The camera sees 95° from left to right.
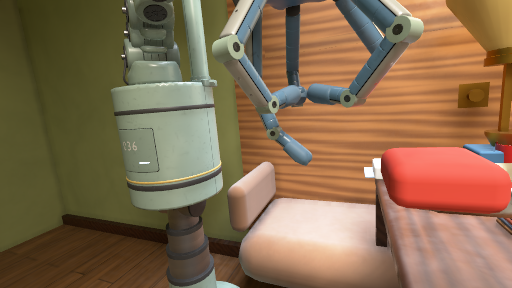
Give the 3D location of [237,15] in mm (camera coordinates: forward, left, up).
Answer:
(141, 11, 76)

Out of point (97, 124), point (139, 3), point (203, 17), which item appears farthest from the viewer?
point (97, 124)

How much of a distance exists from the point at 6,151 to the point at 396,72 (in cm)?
294.8

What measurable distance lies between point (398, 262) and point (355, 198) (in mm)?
859

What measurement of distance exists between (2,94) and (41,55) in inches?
17.69

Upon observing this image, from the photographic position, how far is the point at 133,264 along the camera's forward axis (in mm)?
1670

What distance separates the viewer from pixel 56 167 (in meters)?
2.348

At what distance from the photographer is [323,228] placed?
40.90 inches

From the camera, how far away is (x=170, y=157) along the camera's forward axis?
630 millimetres

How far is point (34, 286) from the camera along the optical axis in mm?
1533

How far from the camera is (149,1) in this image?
0.523 meters

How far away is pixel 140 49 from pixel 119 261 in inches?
66.55

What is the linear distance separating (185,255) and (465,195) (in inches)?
30.39

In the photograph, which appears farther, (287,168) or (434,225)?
(287,168)

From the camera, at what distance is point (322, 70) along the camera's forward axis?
1188 mm

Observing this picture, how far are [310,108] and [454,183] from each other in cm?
112.1

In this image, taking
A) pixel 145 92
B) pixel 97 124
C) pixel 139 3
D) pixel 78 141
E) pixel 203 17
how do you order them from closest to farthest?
pixel 139 3 → pixel 145 92 → pixel 203 17 → pixel 97 124 → pixel 78 141

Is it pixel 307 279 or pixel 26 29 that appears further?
pixel 26 29

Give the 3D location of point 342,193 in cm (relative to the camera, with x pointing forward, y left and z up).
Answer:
(126.7, -46.3, -26.5)

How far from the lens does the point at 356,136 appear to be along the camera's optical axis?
1.187 m

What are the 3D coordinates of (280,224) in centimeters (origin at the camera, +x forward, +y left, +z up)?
(110.3, -11.4, -37.5)

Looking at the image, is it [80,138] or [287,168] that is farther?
[80,138]

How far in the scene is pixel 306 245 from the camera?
94.5 centimetres
